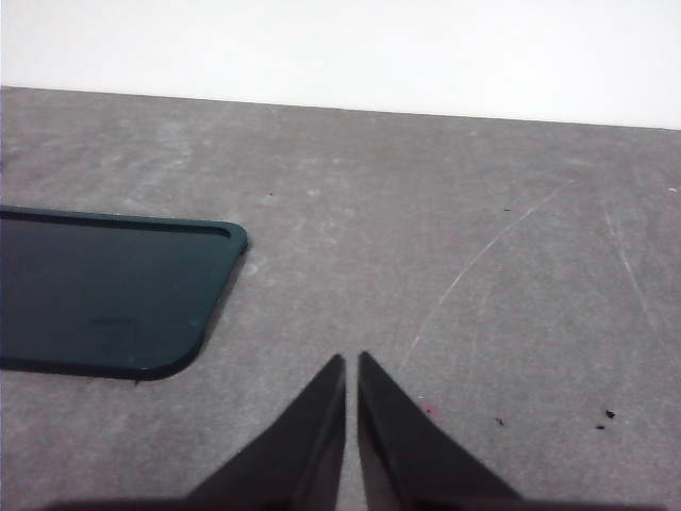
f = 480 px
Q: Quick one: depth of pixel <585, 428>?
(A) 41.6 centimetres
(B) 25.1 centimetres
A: (B) 25.1 centimetres
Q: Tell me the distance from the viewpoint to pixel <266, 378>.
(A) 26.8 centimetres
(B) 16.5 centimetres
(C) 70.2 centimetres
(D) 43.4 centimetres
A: (A) 26.8 centimetres
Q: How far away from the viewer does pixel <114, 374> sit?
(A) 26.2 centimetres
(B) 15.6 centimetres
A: (A) 26.2 centimetres
